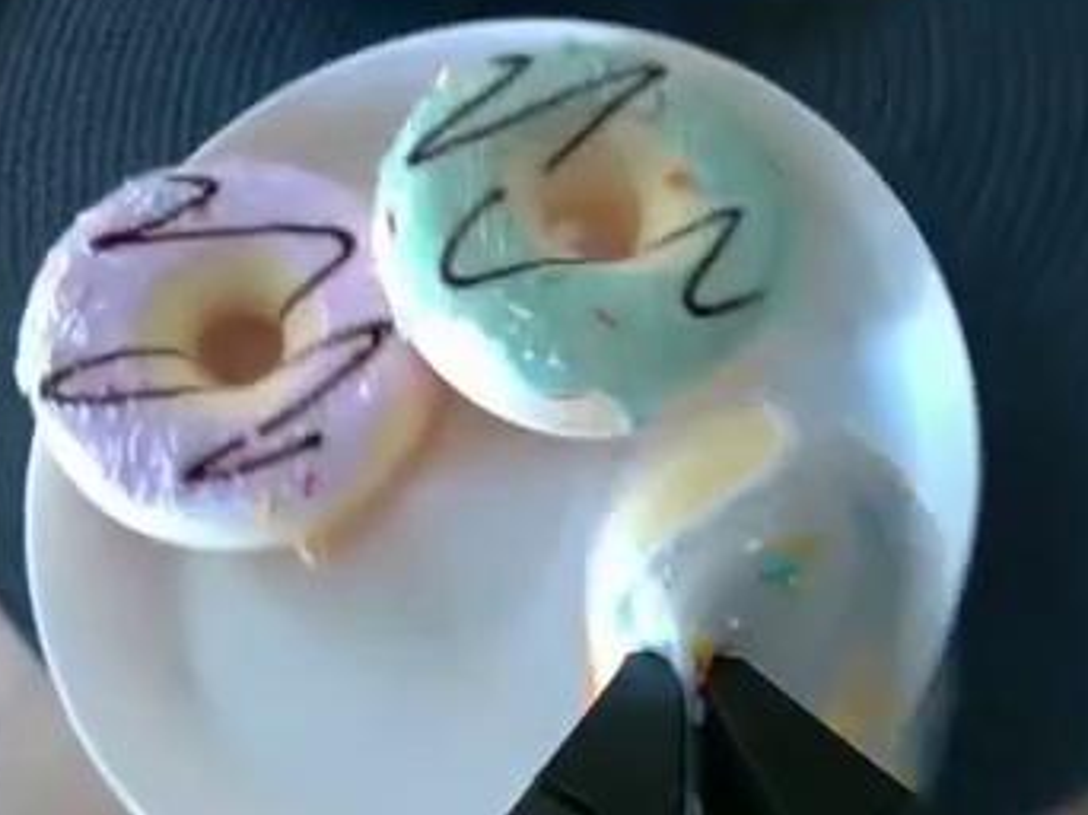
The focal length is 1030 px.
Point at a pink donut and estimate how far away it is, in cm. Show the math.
Location: (224, 380)
Edges: (147, 177), (290, 542)
Span in pixels = √((290 - 147)² + (542 - 177)²) = 392 px
Physical span ≈ 8.0 cm
Distance = focal length · physical span / span in pixels = 1030 · 8.0 / 392 = 21.0 cm
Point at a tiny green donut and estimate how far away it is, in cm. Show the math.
Location: (580, 224)
Edges: (433, 93), (715, 375)
Span in pixels = √((715 - 433)² + (375 - 93)²) = 399 px
Physical span ≈ 7.6 cm
Distance = focal length · physical span / span in pixels = 1030 · 7.6 / 399 = 19.6 cm
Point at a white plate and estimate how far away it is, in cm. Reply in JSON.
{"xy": [326, 714], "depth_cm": 21.7}
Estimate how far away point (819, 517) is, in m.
0.118
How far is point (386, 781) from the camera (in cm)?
20.7
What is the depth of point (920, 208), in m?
0.228
